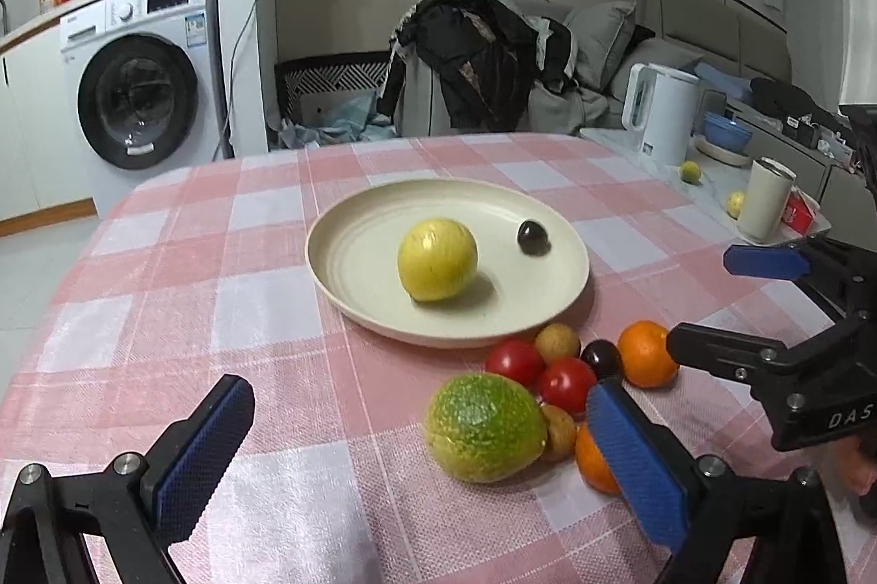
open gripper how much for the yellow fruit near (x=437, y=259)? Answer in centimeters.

5.0 centimeters, roughly.

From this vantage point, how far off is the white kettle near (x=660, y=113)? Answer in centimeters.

I'd estimate 74.4 centimeters.

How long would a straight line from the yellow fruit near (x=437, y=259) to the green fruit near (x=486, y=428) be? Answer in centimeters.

Roughly 11.4 centimeters.

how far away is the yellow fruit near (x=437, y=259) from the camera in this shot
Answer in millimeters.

About 232 millimeters.

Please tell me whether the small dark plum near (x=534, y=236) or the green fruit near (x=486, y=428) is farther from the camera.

That would be the small dark plum.

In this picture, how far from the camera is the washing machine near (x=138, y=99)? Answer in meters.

Its depth is about 1.134 meters.

